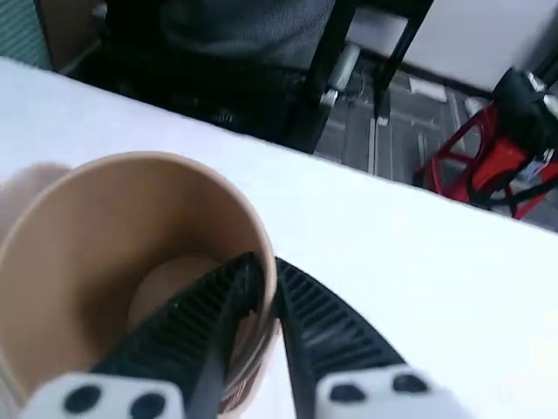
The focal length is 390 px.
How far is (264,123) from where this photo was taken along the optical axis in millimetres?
817

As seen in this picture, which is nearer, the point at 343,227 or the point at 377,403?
the point at 377,403

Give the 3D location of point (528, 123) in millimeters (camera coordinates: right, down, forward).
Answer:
(718, -256, 1174)

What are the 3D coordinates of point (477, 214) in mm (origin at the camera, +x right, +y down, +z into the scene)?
(238, 6, 493)

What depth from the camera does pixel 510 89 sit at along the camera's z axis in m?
1.252

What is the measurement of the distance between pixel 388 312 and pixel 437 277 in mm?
79

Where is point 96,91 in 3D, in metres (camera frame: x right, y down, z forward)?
(-0.235, -0.146, 0.486)

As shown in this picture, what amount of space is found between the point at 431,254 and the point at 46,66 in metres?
1.127

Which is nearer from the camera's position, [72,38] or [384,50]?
[72,38]

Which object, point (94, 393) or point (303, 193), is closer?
point (94, 393)

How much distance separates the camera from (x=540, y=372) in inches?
14.59

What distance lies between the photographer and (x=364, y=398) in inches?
2.94

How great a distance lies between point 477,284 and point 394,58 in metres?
1.619

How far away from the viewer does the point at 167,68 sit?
0.779 meters

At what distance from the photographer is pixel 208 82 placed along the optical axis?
2.557ft

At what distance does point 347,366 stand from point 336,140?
61.36 inches

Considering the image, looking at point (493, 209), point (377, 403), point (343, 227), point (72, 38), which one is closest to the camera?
point (377, 403)

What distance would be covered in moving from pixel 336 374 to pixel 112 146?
418 mm

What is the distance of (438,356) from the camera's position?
1.178 ft

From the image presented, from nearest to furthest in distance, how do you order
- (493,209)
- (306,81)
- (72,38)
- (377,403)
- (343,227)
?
(377,403) → (343,227) → (306,81) → (72,38) → (493,209)

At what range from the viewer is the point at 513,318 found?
0.405 m

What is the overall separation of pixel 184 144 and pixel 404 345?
1.039ft

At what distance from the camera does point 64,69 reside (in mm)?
1121
